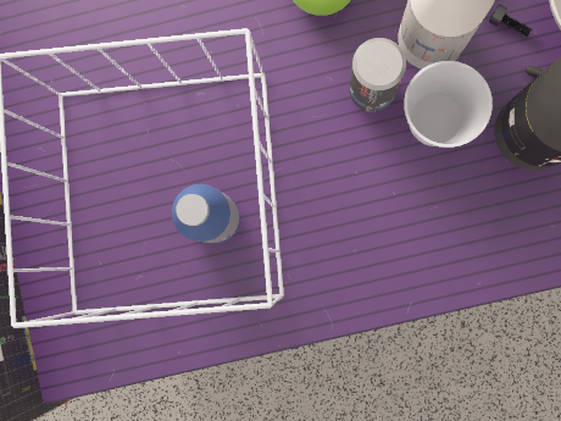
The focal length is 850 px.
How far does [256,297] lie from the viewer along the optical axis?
0.967 m

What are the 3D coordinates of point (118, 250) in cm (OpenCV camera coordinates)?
(-18.7, 4.6, 98.4)

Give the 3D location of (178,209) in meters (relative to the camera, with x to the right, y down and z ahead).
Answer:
(-0.097, -0.001, 0.809)

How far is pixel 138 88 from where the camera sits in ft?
3.242

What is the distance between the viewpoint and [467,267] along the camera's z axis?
96.1 cm

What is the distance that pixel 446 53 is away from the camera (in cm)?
89.3

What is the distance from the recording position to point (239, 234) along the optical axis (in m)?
0.977

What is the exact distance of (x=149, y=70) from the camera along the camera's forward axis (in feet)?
3.259

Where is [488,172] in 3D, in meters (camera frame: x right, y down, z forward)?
(0.234, -0.043, 0.965)

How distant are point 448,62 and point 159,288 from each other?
0.406m

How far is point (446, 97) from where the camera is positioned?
3.177 ft

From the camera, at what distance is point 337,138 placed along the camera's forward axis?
3.205 ft

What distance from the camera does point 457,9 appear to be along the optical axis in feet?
2.519
